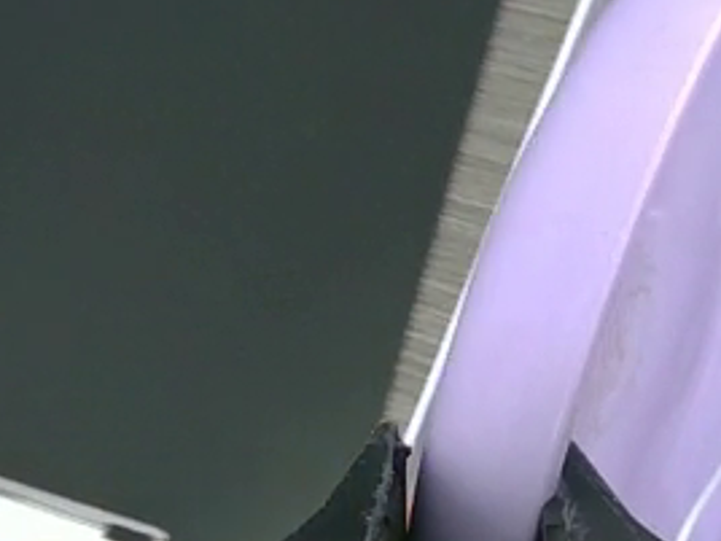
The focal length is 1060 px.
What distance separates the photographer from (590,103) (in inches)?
5.03

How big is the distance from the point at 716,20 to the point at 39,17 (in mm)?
336

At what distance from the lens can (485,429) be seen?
12.3 centimetres

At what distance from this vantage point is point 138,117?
0.389 meters

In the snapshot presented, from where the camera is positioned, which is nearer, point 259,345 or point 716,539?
point 716,539

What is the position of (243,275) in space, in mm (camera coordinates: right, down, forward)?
(-38, 2, 361)

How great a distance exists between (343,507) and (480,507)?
1.9cm

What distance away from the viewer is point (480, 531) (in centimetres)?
12.3

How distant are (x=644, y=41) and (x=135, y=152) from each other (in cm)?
28.1

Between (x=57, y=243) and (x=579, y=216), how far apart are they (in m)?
0.296

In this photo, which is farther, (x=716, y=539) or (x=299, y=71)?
(x=299, y=71)

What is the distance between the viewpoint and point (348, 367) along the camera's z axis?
34.1 centimetres

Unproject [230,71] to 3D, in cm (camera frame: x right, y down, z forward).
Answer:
(-4.4, -6.9, 38.2)

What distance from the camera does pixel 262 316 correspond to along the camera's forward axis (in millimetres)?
355

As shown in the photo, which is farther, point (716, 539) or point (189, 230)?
point (189, 230)

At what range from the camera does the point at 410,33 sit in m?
0.362

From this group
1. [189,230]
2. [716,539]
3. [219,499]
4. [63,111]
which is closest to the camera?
[716,539]

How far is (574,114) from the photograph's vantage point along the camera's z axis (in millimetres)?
128

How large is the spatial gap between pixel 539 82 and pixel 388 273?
79 mm

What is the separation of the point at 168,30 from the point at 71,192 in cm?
6.7

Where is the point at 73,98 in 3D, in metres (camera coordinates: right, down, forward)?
(-0.101, -0.061, 0.400)

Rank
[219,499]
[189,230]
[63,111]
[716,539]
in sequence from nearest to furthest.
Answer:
[716,539] → [219,499] → [189,230] → [63,111]

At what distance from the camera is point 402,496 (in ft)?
0.401
